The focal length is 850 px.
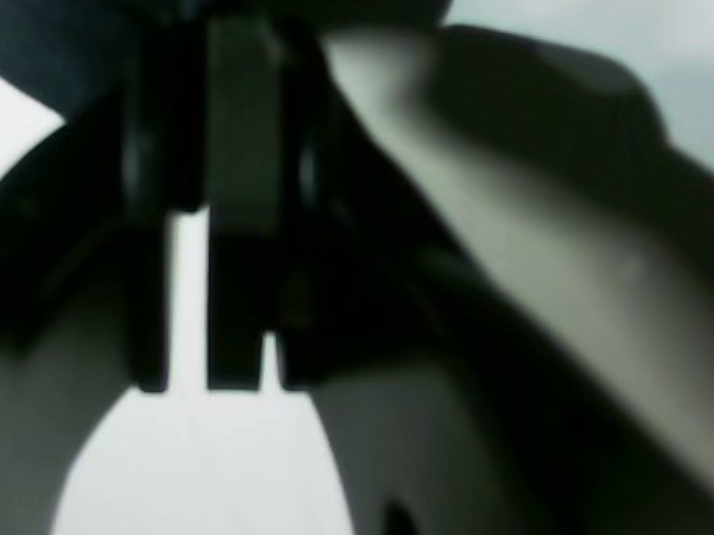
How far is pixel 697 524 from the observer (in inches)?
2.32

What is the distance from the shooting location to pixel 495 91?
11.3cm

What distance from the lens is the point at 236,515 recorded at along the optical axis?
211 mm

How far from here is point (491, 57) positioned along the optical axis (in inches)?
4.40

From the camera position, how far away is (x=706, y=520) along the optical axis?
0.059 m

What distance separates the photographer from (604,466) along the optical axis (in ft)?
0.204

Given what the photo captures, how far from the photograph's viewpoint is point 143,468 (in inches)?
9.54
